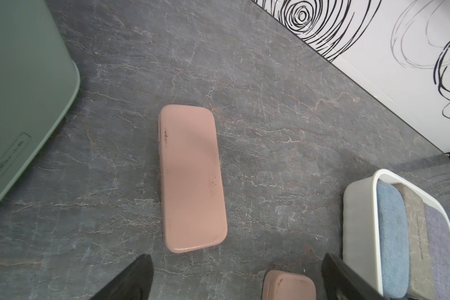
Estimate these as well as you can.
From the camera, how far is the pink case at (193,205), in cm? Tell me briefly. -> The pink case at (193,205) is at a depth of 20.9 cm.
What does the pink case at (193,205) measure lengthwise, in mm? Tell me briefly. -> Along its longest axis, the pink case at (193,205) measures 161 mm.
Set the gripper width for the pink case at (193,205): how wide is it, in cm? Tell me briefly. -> The pink case at (193,205) measures 6.8 cm across.
